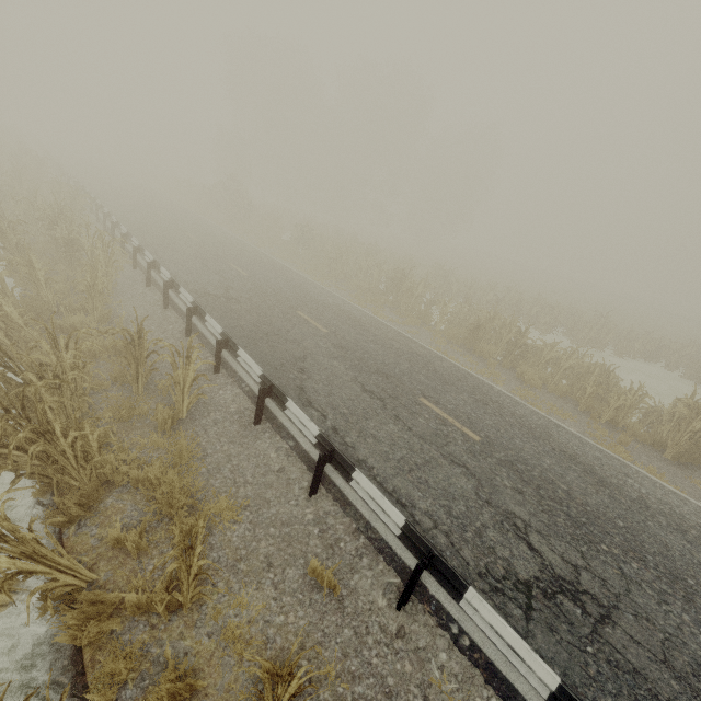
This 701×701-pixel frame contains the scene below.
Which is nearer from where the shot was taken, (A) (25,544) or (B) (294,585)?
(A) (25,544)

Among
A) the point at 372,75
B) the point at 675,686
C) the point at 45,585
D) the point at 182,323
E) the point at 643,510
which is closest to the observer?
the point at 45,585

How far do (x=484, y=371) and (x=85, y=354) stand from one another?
11.4 meters

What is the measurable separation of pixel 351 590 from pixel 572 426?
348 inches

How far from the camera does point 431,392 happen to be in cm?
952

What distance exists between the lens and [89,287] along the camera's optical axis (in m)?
8.73

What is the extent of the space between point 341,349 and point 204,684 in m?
7.99

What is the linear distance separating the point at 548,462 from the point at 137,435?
830cm

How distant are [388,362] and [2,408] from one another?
27.5 feet

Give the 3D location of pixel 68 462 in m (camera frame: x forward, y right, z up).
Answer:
(4.50, -3.62, -1.44)

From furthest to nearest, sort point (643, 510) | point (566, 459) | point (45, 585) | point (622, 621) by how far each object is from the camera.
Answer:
1. point (566, 459)
2. point (643, 510)
3. point (622, 621)
4. point (45, 585)

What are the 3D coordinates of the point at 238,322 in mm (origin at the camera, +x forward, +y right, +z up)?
(10727, -3436, 855)

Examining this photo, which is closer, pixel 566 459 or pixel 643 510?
pixel 643 510

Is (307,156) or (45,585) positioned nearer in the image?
(45,585)

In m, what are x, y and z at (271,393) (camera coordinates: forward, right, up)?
(6.80, -1.54, -0.84)

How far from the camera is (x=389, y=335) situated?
1297cm

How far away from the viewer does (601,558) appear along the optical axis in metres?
5.71

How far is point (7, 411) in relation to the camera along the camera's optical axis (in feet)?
13.8

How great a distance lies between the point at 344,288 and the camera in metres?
18.5

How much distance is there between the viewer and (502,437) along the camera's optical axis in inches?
328

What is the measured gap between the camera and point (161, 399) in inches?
277

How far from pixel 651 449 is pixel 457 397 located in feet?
20.2

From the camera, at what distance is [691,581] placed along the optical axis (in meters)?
5.73
